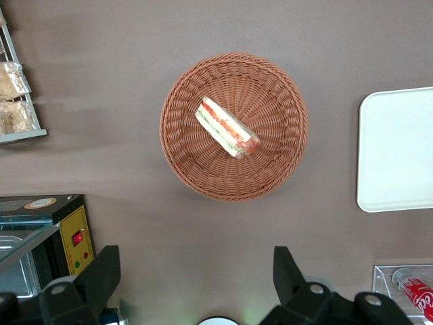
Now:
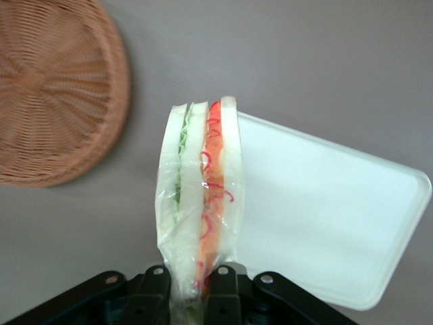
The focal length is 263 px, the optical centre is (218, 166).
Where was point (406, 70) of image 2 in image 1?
out of view
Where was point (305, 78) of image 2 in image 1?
[417, 44]
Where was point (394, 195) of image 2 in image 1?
out of view
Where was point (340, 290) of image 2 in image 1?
out of view
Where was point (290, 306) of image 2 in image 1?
on the gripper
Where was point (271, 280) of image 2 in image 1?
on the gripper
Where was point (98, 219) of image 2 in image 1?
[295, 204]
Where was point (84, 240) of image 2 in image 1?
[289, 221]
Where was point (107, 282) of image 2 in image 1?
on the gripper
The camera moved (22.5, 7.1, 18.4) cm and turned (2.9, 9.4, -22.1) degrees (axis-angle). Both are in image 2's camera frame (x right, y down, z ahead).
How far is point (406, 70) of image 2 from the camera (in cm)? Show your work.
Same point in image 1: out of view, so can't triangulate
Depth ≈ 39.9 cm
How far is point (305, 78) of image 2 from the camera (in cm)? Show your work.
Same point in image 1: (417, 44)
Lens distortion: small
Without the rotation = (417, 44) rotated by (-2.9, -9.4, 22.1) degrees = (379, 137)
Disparity in x = 379 - 305 = 74 px
Pixels from centre = 379 - 218 = 161 px
Depth = (focal length * move right - pixels from centre * move ahead) / disparity = (263 * 22.5 - 161 * 18.4) / 74 = (5917.5 - 2962.4) / 74 = 2955.1 / 74 = 39.9 cm
